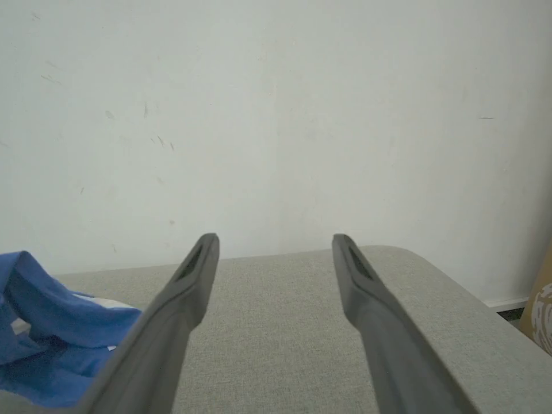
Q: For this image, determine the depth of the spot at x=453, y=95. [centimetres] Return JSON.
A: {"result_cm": 55.1}
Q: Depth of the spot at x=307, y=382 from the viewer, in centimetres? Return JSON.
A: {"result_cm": 26.1}
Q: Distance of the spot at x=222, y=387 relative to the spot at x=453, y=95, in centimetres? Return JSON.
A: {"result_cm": 62.9}
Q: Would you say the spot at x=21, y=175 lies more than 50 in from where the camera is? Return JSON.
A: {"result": false}
